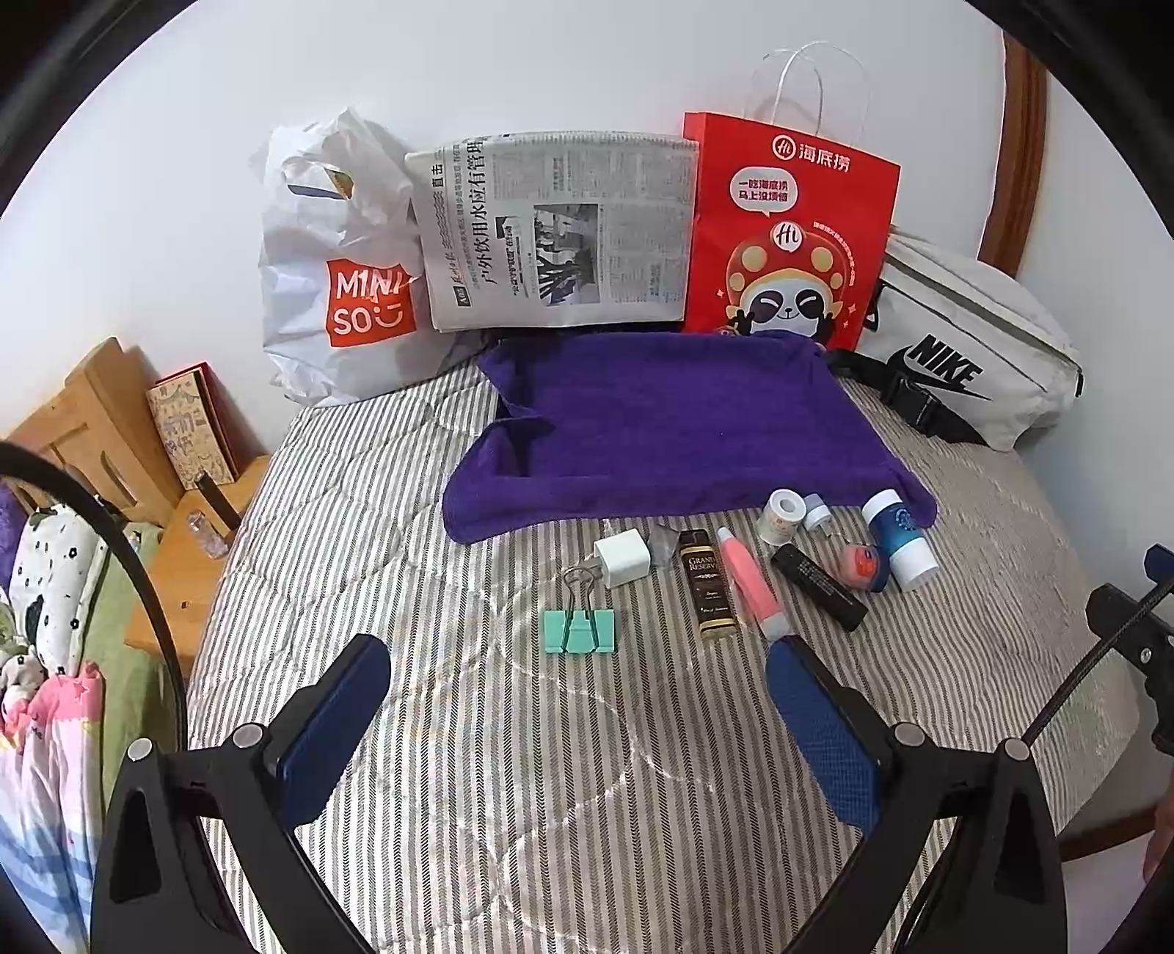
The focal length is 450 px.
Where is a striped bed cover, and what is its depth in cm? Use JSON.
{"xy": [519, 800], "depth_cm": 20.1}
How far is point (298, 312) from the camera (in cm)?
34.3
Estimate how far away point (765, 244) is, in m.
0.373
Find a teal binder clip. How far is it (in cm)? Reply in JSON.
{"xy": [569, 630], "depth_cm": 25.6}
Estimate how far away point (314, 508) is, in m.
0.337
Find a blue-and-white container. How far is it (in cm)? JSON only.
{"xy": [890, 521], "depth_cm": 28.0}
